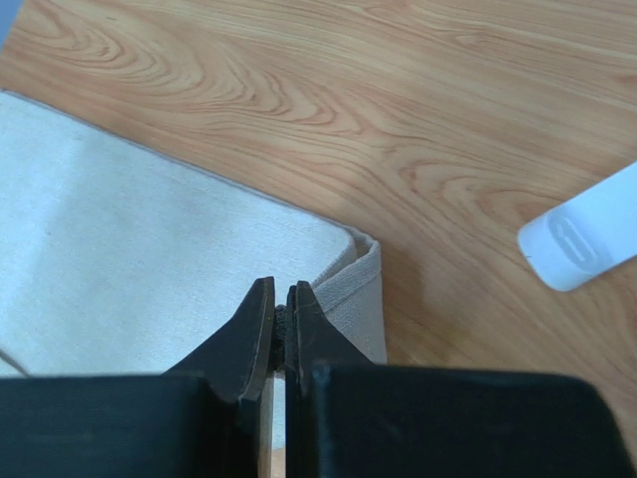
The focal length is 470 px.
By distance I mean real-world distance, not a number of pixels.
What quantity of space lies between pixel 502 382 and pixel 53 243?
0.358 meters

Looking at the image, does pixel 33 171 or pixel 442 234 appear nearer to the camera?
pixel 442 234

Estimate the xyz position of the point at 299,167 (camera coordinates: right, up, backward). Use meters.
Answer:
(-0.011, 0.040, -0.260)

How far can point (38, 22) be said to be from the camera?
0.383 m

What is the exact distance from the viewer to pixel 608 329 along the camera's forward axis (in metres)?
0.195

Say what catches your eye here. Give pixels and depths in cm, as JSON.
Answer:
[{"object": "napkin", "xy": [114, 253], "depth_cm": 30.3}]

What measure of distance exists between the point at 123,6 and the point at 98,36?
30 mm

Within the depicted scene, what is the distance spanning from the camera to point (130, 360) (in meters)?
0.283

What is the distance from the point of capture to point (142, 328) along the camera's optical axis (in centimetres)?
28.3

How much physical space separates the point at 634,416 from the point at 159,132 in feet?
0.951

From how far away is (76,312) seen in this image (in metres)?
0.307

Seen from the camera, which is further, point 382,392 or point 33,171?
point 33,171

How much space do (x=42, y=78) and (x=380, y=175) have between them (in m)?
0.305

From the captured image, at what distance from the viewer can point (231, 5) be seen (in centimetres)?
30.1

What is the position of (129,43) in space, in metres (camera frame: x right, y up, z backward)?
(-0.139, 0.144, -0.333)

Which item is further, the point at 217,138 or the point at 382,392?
the point at 217,138

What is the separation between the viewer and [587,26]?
0.713 feet

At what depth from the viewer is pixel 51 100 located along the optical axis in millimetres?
358
